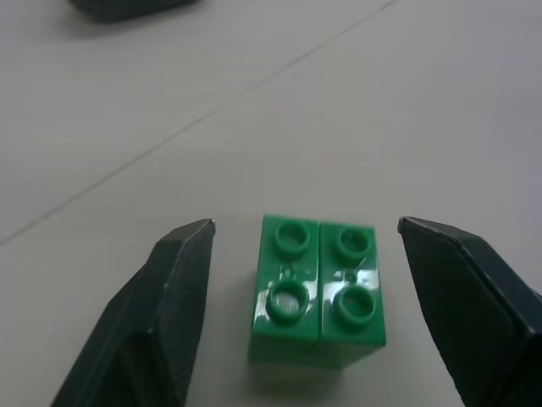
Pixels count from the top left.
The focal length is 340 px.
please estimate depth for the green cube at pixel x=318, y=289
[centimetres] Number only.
8.7
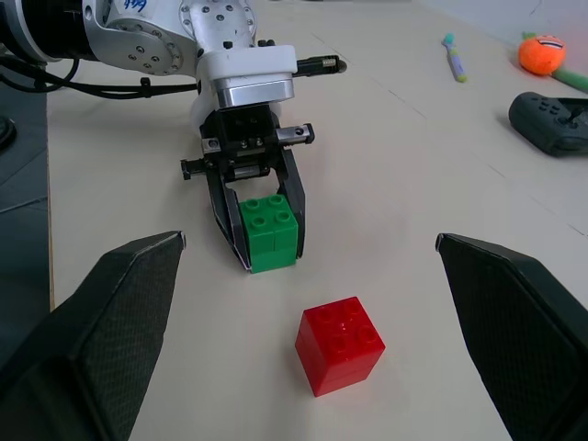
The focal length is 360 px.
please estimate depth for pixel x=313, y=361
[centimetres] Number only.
17.9
